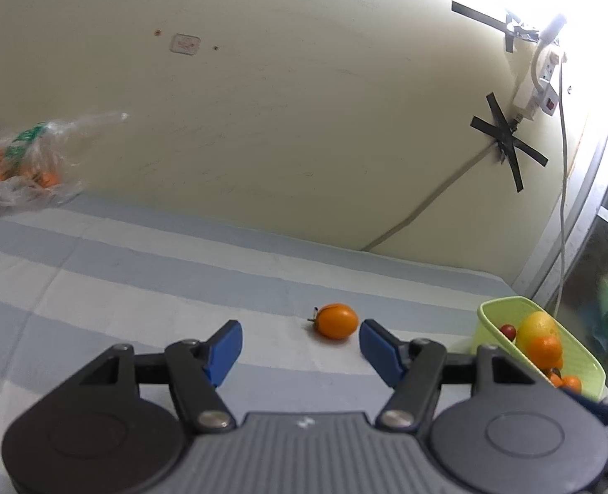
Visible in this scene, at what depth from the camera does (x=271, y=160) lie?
0.385 meters

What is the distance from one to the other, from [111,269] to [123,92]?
0.737ft

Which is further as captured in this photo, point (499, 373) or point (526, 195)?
point (526, 195)

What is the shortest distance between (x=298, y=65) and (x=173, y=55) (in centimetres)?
15.2

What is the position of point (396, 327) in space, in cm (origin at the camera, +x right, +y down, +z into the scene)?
(9.3, 8.1, 29.6)

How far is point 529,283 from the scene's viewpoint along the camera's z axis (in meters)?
0.576

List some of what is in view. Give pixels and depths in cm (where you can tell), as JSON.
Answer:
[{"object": "power strip", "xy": [539, 89], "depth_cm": 31.8}, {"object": "orange tomato-like fruit", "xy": [336, 321], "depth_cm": 24.5}, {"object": "clear plastic bag", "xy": [19, 160]}, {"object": "yellow fruit", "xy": [539, 326], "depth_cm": 26.1}, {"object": "light green basket", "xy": [494, 314]}]

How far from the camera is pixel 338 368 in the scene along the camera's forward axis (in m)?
0.222

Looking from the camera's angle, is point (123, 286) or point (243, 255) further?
point (243, 255)

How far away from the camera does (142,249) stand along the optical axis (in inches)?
11.03

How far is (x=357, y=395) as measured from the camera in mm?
202

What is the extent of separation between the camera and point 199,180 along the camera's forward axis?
1.238 ft

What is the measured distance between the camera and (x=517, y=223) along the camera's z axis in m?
0.524

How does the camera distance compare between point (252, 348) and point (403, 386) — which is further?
point (252, 348)

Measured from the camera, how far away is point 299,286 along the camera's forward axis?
31.5 centimetres

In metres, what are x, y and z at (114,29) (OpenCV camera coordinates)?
(-0.231, -0.267, 0.253)

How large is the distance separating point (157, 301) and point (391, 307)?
0.240m

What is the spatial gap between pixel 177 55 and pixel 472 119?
1.393ft
